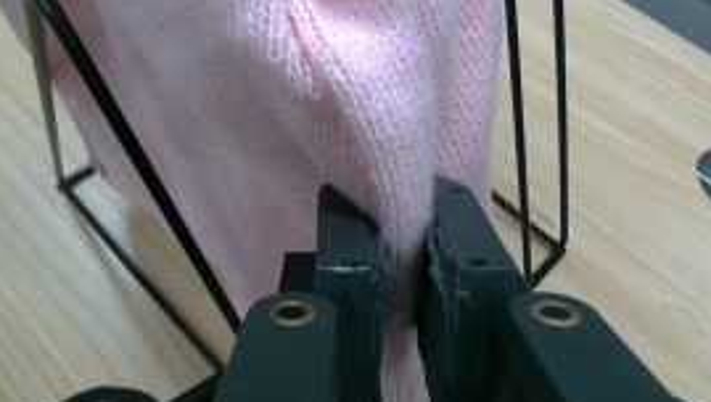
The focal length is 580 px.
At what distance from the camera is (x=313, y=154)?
0.092 m

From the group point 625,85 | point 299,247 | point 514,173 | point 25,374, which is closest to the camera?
point 299,247

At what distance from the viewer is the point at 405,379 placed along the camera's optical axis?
4.20 inches

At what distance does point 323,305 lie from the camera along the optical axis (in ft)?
0.230

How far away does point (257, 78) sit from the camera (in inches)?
3.44

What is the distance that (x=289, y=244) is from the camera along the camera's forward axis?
0.126m

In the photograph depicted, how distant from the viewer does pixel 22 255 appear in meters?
0.254

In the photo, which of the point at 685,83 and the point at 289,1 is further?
the point at 685,83

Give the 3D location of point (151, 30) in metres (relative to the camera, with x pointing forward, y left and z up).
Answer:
(0.088, 0.032, 0.027)

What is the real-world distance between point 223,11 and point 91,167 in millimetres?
225

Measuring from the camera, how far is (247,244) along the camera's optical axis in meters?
0.136

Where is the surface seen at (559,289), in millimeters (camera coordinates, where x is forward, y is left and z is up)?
(275, -96, -42)

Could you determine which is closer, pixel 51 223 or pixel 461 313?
pixel 461 313

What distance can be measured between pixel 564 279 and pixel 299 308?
9.28 inches

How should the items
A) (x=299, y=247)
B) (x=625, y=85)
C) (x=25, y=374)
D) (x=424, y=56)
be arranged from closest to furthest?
(x=424, y=56) < (x=299, y=247) < (x=25, y=374) < (x=625, y=85)

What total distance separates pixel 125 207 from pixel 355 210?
0.209m

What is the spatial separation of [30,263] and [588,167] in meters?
0.283

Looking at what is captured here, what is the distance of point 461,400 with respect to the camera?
82 millimetres

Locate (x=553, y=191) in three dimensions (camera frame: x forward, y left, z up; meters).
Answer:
(0.304, -0.104, 0.005)

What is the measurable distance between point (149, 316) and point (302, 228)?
6.14 inches

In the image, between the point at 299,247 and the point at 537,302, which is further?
the point at 299,247

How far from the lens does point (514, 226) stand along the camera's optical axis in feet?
0.953

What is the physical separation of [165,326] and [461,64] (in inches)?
7.57
